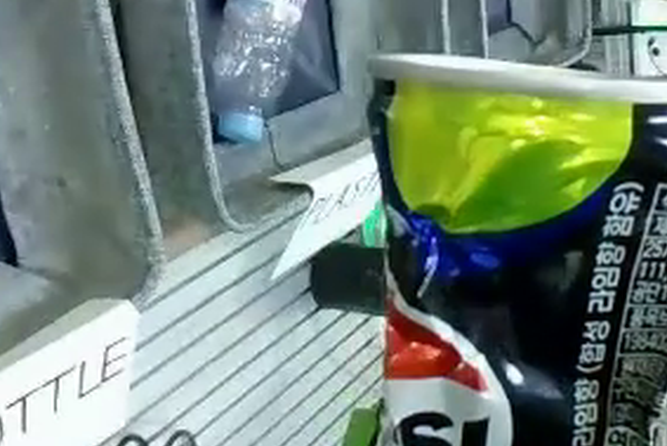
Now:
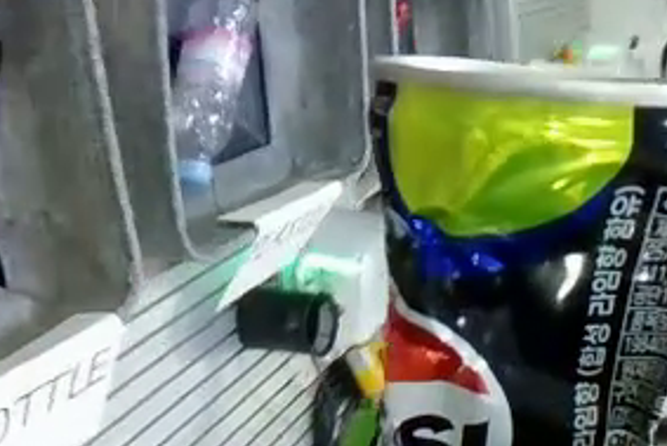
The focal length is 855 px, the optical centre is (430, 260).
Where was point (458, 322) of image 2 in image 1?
moved
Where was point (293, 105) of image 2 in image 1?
[366, 46]
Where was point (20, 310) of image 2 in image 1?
[31, 292]
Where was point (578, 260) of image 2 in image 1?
moved
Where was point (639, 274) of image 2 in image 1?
moved
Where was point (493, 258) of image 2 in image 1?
moved
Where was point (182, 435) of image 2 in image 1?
[247, 401]
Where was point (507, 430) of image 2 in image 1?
moved
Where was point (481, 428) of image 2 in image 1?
moved
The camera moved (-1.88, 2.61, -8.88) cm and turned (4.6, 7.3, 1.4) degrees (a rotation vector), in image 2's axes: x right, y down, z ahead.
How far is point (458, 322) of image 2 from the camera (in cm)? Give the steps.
Match in image 1: it moved, so can't triangulate
Depth ≈ 10.6 cm
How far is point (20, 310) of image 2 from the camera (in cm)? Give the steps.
Match in image 1: (31, 292)
Lens distortion: too large to triangulate
Depth ≈ 50.1 cm
